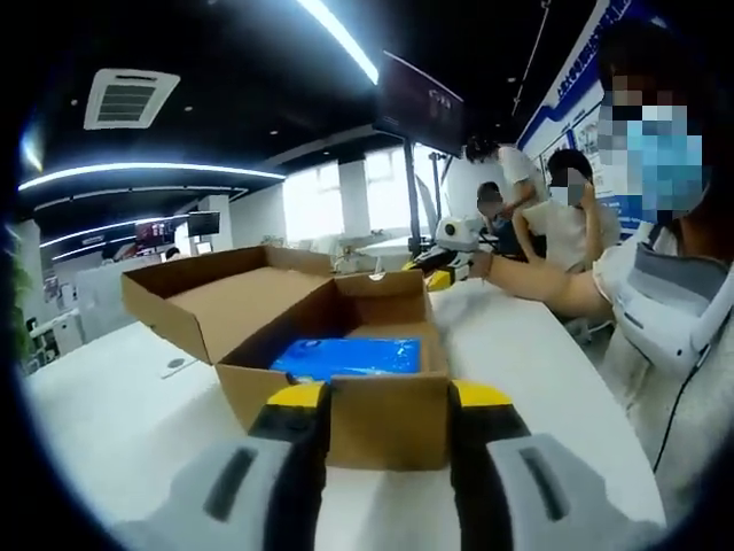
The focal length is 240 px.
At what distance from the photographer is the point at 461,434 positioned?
70 millimetres

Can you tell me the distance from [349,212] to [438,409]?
4664 mm

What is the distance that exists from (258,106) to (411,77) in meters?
2.551

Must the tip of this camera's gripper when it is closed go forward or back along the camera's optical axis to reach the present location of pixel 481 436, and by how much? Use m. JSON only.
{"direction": "back", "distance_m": 0.059}

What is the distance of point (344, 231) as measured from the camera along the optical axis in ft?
15.102

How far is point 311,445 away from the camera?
0.065 metres

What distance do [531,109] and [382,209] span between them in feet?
10.442

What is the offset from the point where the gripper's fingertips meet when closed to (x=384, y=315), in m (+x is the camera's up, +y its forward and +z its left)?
(-0.010, 0.271, -0.004)

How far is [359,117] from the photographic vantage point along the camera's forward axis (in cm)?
317.6

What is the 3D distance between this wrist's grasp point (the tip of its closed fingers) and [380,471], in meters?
0.084

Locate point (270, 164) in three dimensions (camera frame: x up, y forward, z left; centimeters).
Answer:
(229.5, 409.9, 229.4)

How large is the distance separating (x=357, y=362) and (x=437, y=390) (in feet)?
0.313

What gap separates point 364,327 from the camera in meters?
0.402

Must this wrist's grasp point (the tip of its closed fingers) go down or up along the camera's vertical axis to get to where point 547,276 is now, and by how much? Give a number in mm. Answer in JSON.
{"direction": "up", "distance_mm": 55}

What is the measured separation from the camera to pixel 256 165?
3.981 m

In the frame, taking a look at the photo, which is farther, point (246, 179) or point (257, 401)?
point (246, 179)

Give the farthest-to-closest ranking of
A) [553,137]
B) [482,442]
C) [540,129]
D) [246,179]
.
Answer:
[246,179], [540,129], [553,137], [482,442]

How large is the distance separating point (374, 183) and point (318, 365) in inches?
180.47

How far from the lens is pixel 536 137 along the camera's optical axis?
2.477m

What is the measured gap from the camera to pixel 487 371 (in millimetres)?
239

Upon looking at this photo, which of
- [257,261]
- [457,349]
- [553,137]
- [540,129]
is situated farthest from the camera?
[540,129]

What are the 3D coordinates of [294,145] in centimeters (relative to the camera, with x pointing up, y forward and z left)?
(239.1, 364.7, 160.7)

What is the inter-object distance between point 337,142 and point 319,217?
156.6 cm

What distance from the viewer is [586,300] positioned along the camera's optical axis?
1.122 ft

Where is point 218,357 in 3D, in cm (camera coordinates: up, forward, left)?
(-5.8, 14.0, 12.1)

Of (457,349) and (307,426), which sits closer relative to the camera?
(307,426)

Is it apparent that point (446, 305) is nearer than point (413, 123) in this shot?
Yes
